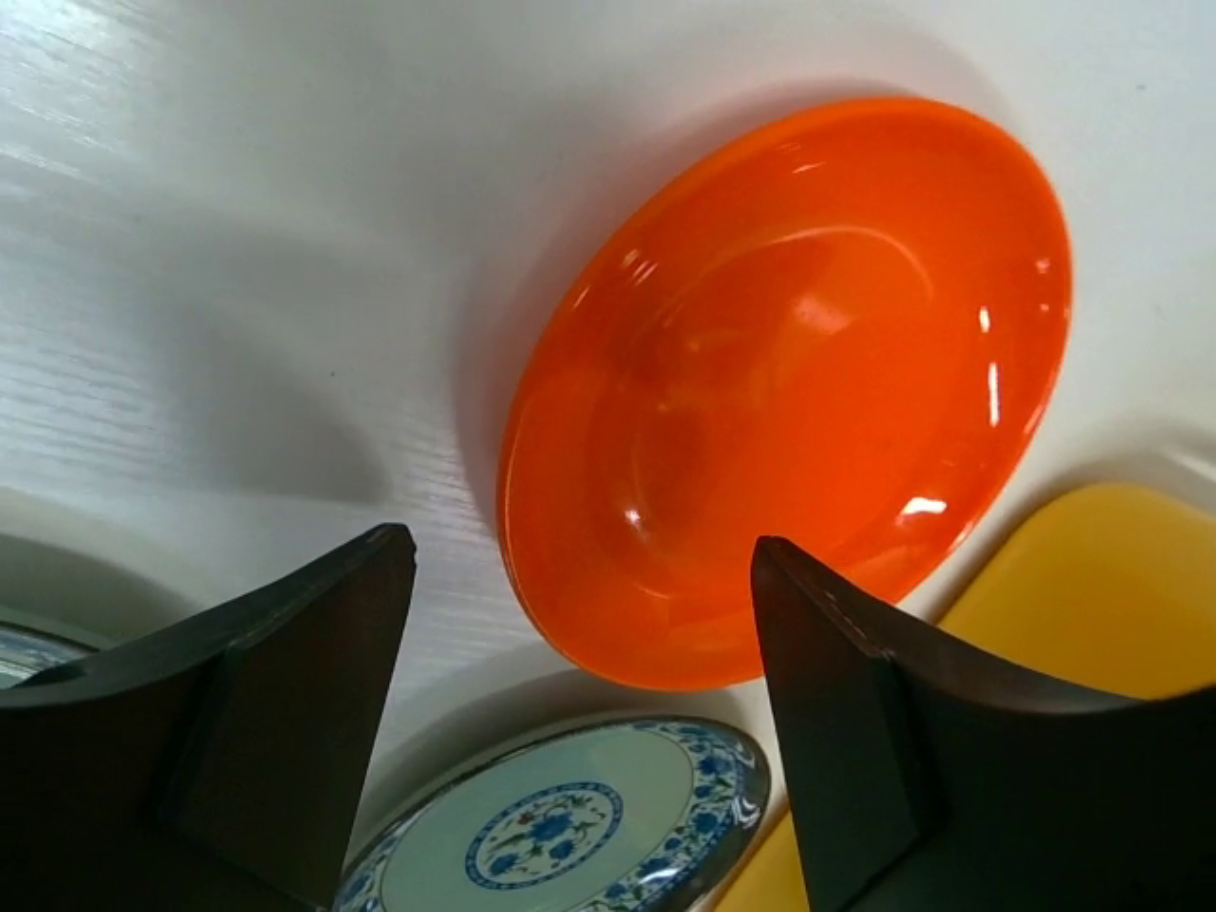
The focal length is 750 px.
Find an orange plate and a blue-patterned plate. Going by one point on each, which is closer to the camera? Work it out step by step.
Orange plate: pixel (808, 352), depth ≈ 17.2 cm
Blue-patterned plate: pixel (631, 816), depth ≈ 25.5 cm
Depths: 17.2 < 25.5
Closer: orange plate
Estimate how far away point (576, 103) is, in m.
0.128
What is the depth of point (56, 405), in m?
0.121
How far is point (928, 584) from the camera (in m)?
0.253
